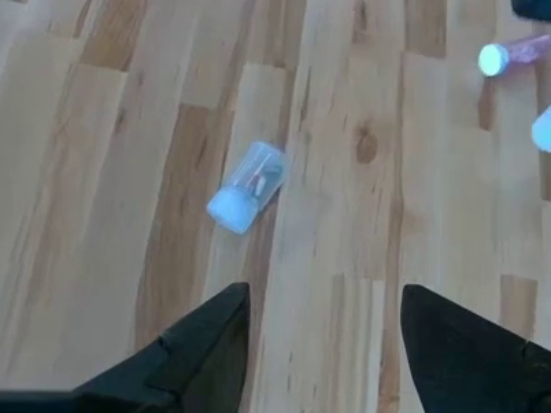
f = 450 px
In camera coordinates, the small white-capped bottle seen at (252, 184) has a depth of 311 mm.
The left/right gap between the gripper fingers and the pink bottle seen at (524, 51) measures 197 mm right.
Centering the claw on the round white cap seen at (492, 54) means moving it 164 mm right and 67 mm up.
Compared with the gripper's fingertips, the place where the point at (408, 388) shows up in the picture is lower.
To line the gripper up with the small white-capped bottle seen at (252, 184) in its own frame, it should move 39 mm left and 22 mm down.
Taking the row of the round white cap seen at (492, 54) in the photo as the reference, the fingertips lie below it.
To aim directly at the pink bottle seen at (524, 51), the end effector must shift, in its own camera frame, up.
